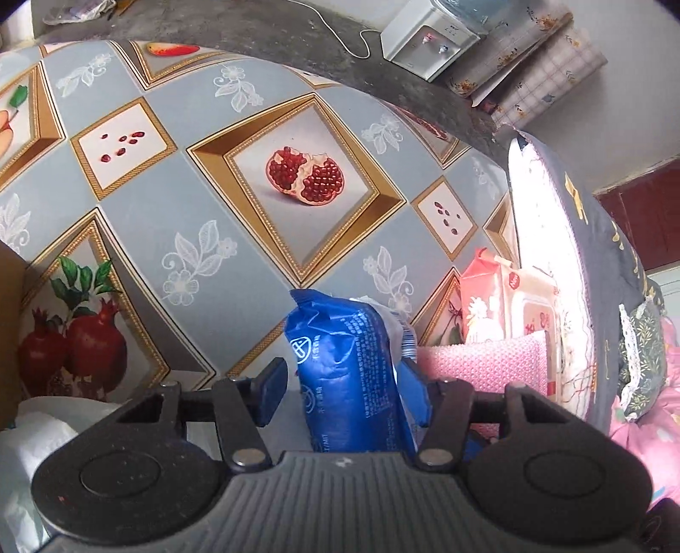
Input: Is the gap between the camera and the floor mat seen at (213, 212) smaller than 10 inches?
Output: yes
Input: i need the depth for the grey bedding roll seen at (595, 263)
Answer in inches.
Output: ~14.6 inches
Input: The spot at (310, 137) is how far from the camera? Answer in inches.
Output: ~9.7 inches
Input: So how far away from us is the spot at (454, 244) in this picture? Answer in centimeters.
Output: ~29.7 centimeters
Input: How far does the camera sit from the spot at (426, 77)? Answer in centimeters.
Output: ~117.1 centimeters
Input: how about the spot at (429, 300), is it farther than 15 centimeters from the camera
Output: yes
